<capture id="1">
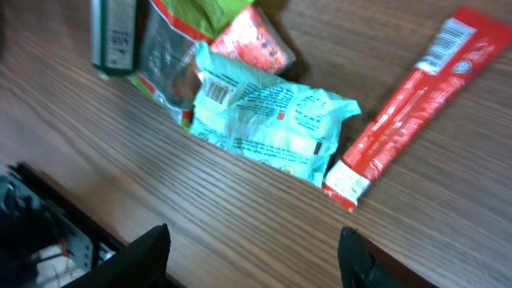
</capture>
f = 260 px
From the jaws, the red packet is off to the right as seen in the photo.
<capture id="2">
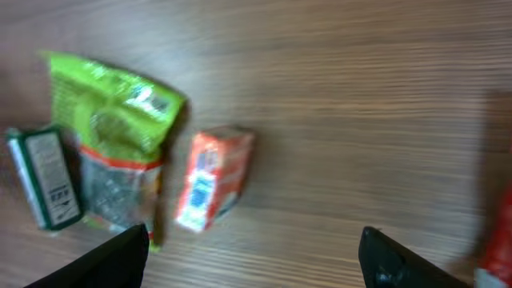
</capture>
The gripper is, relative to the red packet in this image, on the left.
